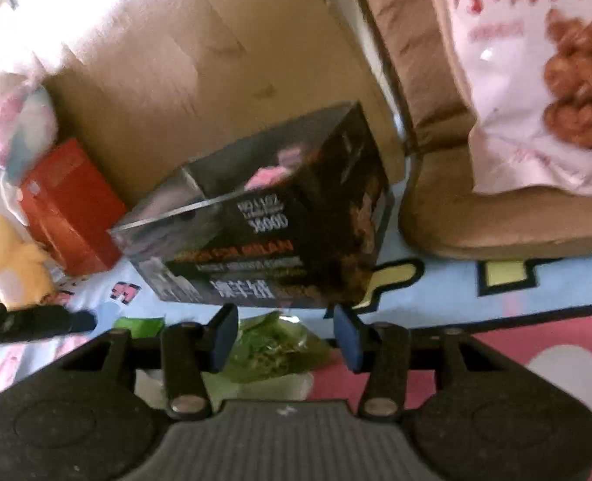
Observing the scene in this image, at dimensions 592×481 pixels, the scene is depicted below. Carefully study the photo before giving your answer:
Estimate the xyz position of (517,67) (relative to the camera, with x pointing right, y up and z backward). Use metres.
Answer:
(0.117, 0.089, -0.123)

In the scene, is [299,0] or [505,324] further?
[299,0]

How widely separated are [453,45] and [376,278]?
148 millimetres

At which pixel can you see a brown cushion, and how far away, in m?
[491, 201], 0.177 m

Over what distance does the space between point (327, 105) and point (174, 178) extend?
168 mm

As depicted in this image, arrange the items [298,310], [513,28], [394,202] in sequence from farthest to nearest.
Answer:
[394,202] > [298,310] > [513,28]

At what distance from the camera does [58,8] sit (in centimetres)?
25.8

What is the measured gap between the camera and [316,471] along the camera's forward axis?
4.1 cm

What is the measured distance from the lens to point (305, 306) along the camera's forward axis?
0.634 ft

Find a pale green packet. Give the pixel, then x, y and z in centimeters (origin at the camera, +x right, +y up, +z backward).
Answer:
[273, 348], at (-1.0, -5.0, -14.4)

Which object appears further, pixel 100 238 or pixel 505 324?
pixel 100 238

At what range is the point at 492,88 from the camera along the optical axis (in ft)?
0.48

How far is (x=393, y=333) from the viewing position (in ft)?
0.29

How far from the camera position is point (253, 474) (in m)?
0.04

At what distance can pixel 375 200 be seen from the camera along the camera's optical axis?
0.21 m

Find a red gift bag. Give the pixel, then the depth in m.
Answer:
[70,210], 0.390 m

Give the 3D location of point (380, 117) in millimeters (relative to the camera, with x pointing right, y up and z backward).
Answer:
(77, 111, -273)

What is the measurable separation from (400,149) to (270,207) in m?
0.18

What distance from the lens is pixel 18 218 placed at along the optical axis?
350 mm

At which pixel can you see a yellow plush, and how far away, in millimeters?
[9, 258], 412 millimeters

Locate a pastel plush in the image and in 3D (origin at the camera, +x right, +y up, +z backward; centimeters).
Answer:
(22, 123), at (-38.7, 16.5, -31.7)

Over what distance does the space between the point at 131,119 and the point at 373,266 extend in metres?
0.35
